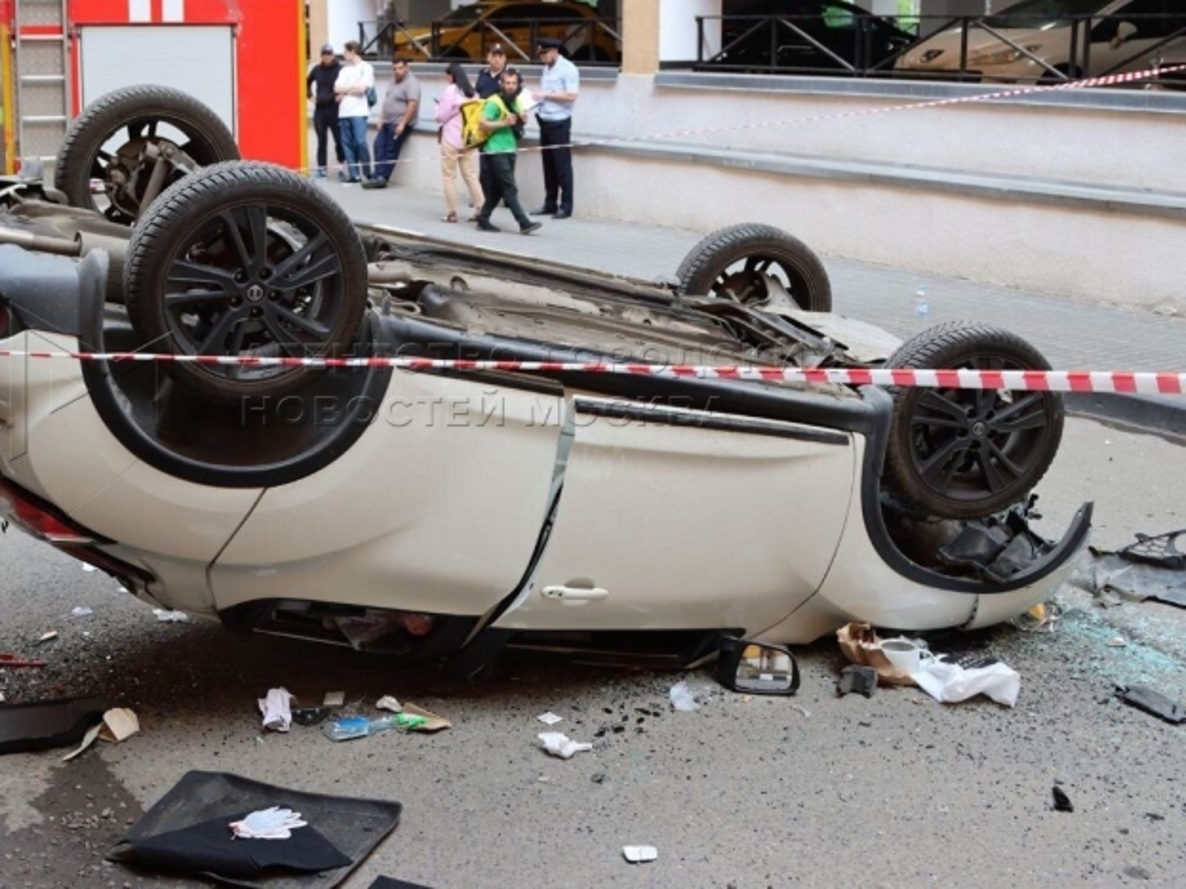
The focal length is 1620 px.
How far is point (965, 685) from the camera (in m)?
4.844
